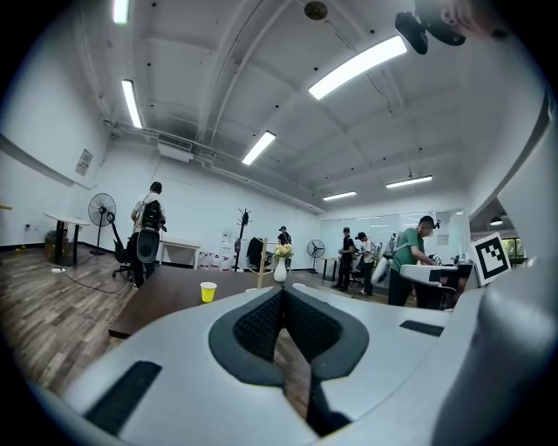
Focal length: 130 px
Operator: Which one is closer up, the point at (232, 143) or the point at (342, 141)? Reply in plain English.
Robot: It looks like the point at (342, 141) is nearer.
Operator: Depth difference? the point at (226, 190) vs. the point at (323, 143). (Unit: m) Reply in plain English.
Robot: Approximately 0.66 m.
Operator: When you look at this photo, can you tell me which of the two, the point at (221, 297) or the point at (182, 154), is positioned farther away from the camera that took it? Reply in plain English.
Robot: The point at (182, 154) is the more distant one.
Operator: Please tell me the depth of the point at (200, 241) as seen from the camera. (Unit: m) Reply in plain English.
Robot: 3.18 m or so.
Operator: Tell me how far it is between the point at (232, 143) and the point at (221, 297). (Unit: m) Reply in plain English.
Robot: Close to 3.76 m.
